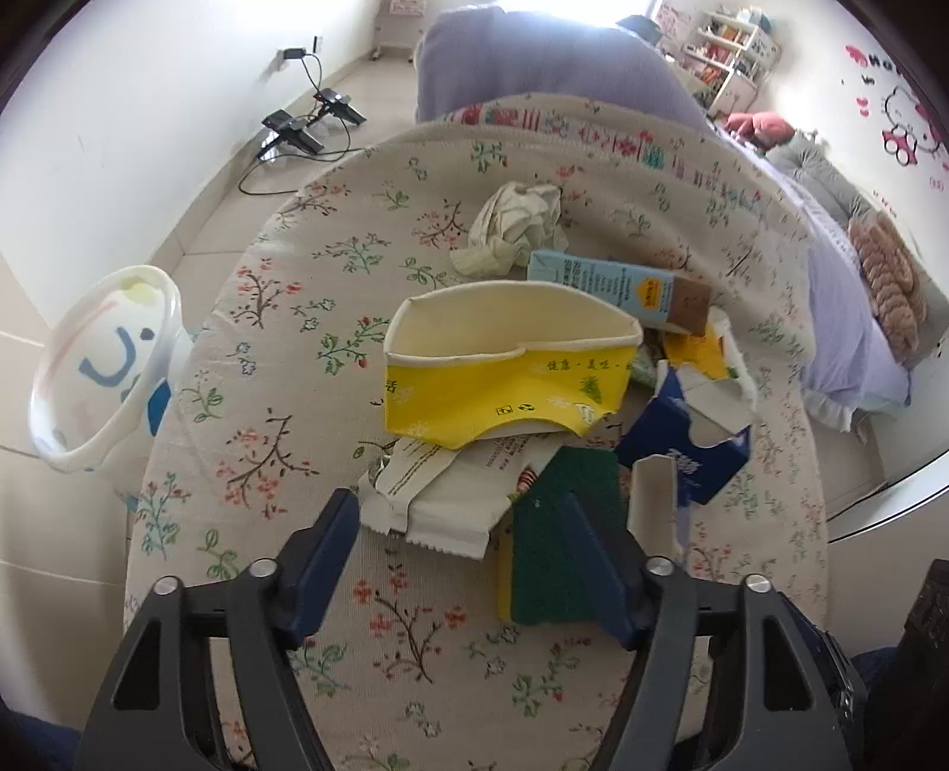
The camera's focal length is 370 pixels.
Which border of the image, right or left, is farther from the torn blue tissue box located at (689, 444)? Return JSON. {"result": "left"}
To get the torn blue tissue box located at (689, 444) out of the picture by the longest sideways route, do I slide it right or left? Return JSON. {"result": "left"}
If a pan meant to centre the floral cloth located at (268, 368) went the right way but far too far, which edge of the view would the floral cloth located at (268, 368) drift toward, left or right? Return JSON. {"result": "right"}
Pushing a blind up over this picture from the bottom, which disappears first: the squashed yellow paper cup or the white wrapper? Return JSON. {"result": "the white wrapper"}
Which half of the photo, left or right, would you crop off to get rid of the part of the floral cloth located at (268, 368)? Return JSON. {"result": "left"}
